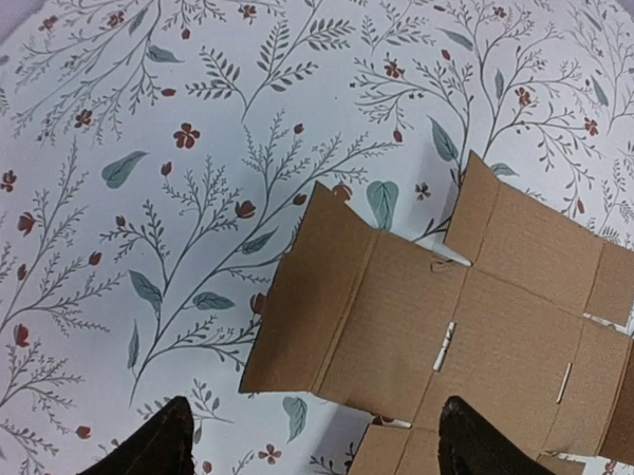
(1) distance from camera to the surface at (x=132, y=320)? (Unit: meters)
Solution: Its depth is about 0.184 meters.
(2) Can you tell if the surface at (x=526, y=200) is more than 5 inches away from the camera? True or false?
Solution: true
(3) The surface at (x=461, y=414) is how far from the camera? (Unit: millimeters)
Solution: About 80 millimeters from the camera.
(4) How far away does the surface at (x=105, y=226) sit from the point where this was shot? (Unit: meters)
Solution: 0.191 meters, roughly.
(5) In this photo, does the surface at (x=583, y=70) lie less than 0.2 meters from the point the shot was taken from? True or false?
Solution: false
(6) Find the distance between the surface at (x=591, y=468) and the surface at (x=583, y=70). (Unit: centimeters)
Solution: ~34.5 centimeters
